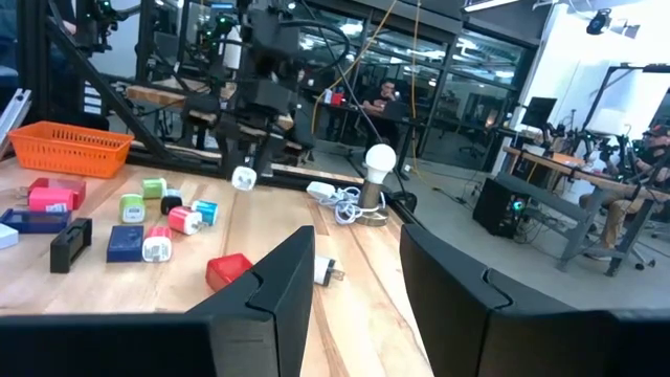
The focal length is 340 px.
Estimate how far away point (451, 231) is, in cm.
295.3
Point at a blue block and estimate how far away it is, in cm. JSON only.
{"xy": [127, 239], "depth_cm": 40.6}
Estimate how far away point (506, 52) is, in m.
4.274
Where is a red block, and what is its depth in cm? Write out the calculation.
Position in the image: (226, 267)
Opposite edges: (206, 280), (243, 255)
Apparent size = √((243 - 206)² + (280 - 255)²) = 45 px
True size ≈ 4.9 cm
Depth = focal length × true size / apparent size = 340 × 4.9 / 45 = 37.0 cm
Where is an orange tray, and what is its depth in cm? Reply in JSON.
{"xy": [57, 147], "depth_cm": 53.9}
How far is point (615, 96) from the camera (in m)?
3.580
